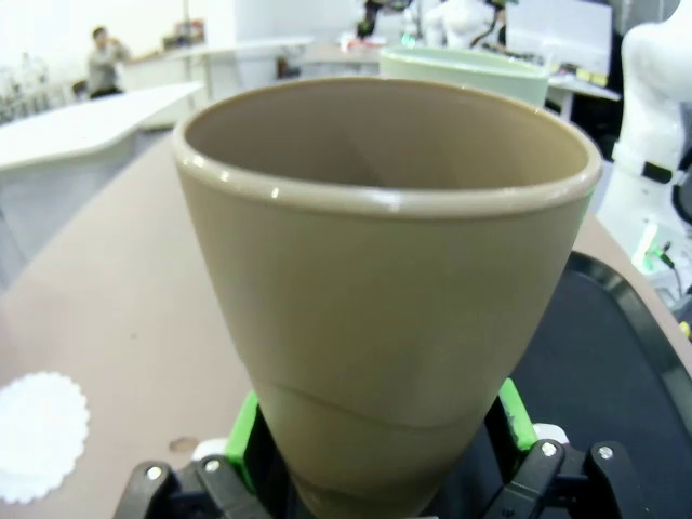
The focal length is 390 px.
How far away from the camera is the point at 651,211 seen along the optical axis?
0.470 meters

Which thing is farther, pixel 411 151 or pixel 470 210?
pixel 411 151

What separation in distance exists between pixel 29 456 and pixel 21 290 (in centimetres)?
19.1

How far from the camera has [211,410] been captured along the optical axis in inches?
7.78

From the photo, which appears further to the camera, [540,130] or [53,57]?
[53,57]

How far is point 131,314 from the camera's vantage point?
25.7 centimetres

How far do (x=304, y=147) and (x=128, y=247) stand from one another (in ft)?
0.983

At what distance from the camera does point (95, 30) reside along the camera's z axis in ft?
9.596

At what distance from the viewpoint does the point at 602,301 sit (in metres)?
0.263

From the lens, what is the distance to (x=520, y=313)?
0.059 m

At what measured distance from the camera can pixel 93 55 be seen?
305.3 centimetres

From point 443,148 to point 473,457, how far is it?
149 mm

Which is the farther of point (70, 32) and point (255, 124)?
point (70, 32)

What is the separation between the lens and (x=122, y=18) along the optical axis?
320.8 centimetres

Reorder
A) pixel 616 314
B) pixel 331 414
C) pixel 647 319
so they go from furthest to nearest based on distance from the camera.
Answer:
pixel 616 314
pixel 647 319
pixel 331 414

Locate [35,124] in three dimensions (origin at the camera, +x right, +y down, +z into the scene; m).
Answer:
(-1.067, -0.484, 0.993)

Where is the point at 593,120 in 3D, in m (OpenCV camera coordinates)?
(1.353, -0.792, 1.761)

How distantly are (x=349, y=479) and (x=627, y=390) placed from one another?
0.669 ft

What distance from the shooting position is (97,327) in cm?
24.5

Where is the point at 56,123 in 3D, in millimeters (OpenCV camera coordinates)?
(-889, -437, 929)

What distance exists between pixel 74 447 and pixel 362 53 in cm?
198.4

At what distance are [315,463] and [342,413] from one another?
32 mm

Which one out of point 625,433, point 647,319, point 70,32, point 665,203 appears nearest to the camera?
point 625,433
